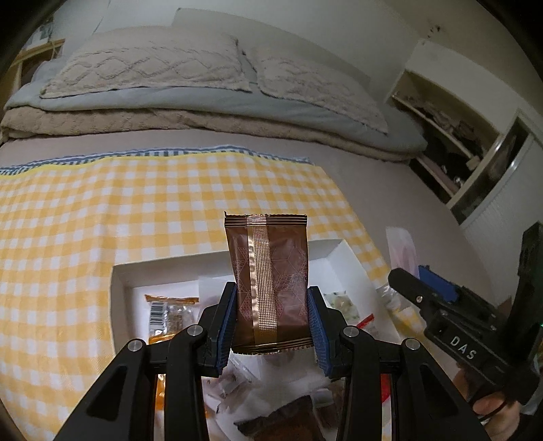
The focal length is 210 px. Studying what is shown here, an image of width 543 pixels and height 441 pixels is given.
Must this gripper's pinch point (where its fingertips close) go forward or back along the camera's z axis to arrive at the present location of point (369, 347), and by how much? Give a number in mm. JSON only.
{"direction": "back", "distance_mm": 65}

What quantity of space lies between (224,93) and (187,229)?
437mm

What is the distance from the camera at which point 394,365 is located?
0.202ft

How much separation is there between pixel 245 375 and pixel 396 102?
1.559 m

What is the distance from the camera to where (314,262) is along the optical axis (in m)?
0.331

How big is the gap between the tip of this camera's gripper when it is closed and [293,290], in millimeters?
22

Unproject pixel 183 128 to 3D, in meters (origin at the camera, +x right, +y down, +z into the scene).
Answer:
(-0.229, -0.289, 0.488)

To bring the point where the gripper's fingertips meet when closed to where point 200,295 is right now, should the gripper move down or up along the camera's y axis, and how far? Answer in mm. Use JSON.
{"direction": "down", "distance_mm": 33}

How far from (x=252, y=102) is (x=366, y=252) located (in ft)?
1.633

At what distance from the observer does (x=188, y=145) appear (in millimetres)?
456

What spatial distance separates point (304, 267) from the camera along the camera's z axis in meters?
0.120

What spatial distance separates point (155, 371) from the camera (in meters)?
0.062

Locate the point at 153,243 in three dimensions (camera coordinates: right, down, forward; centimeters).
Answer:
(-15.2, 0.8, 25.5)

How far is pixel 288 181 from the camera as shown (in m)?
0.442

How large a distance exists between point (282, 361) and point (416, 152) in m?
1.216

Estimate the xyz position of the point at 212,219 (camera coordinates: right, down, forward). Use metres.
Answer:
(-0.085, -0.027, 0.315)

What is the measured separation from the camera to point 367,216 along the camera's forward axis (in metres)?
0.508

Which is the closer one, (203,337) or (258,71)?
(203,337)

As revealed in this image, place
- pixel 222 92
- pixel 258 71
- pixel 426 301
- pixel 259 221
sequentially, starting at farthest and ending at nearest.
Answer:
pixel 258 71 → pixel 222 92 → pixel 426 301 → pixel 259 221

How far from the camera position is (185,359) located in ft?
0.201

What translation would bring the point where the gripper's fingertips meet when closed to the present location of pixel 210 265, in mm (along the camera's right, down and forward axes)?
(-66, -4, 106)

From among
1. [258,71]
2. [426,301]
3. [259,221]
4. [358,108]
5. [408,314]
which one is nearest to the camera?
[259,221]

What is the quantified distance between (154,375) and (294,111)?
0.709m

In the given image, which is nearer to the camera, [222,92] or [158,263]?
[158,263]

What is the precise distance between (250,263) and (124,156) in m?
0.372

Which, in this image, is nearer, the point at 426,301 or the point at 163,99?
the point at 426,301

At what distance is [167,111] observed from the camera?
17.46 inches
